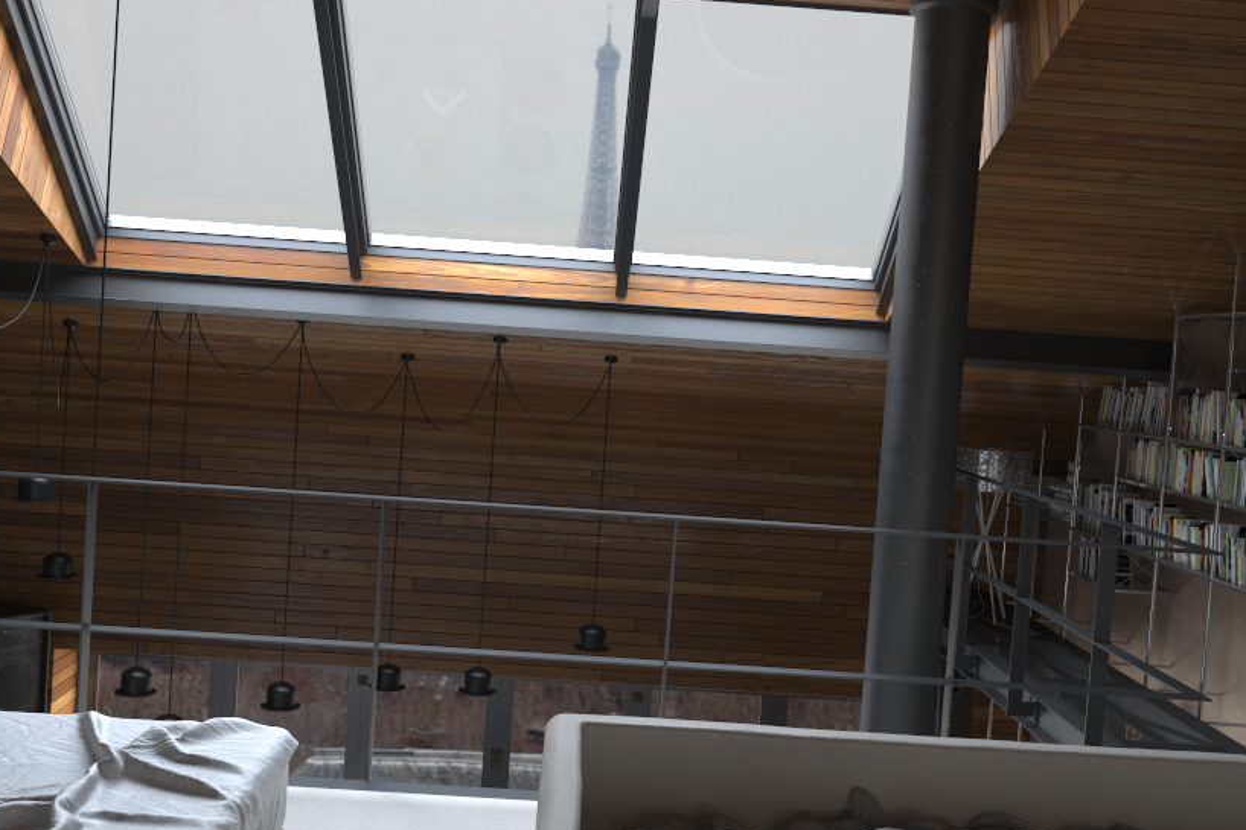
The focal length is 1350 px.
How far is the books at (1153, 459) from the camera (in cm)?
681.9
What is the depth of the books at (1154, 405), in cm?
686.5
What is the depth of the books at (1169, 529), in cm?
660.4
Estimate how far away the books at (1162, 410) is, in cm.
671.6
